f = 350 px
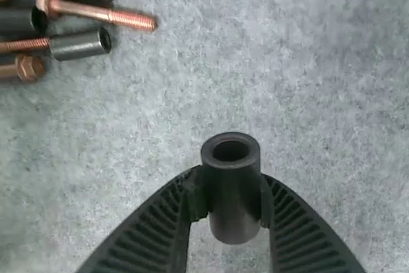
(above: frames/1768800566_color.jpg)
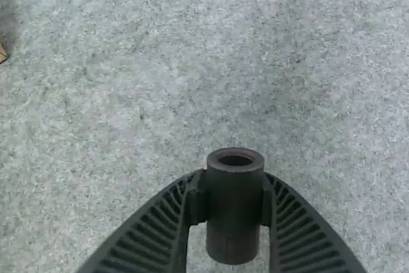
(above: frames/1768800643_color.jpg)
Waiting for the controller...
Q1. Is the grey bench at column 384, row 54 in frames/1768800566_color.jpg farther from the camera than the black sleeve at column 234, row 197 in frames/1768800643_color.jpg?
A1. Yep.

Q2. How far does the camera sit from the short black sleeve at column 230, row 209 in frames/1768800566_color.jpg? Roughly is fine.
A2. 5in.

